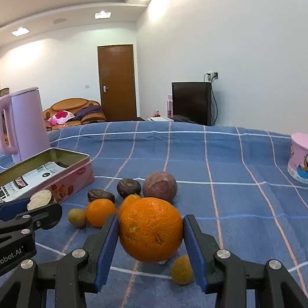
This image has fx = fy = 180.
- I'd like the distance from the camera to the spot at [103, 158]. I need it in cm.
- 42 cm
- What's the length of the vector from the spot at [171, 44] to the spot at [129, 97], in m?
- 2.24 m
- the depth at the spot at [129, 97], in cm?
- 436 cm
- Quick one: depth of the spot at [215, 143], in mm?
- 417 mm
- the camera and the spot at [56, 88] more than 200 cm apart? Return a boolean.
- True
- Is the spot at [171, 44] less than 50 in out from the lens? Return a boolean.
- False
